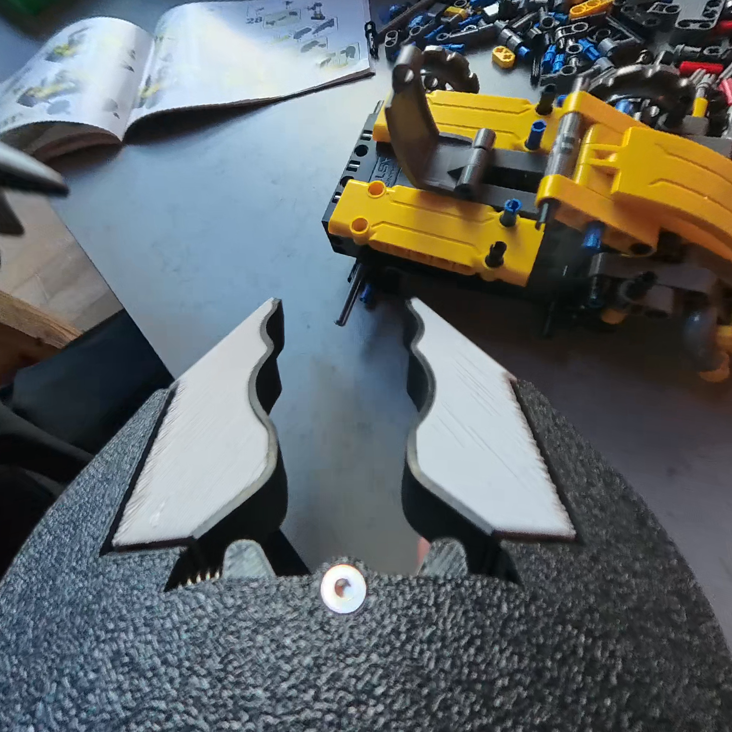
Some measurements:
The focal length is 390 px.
Q1. Check whether the distance from the camera to the spot at pixel (671, 205) exceeds 0.3 metres. (yes/no)
A1. no

Q2. How far does the camera sit from the spot at pixel (45, 72)?
A2. 0.263 metres

Q3. How far back from the lens is the spot at pixel (478, 278)?
A3. 0.146 metres

Q4. Say the depth of the spot at pixel (55, 513).
A4. 0.064 metres

Q5. Please report the distance between the lens and the spot at pixel (391, 446).
A5. 0.149 metres

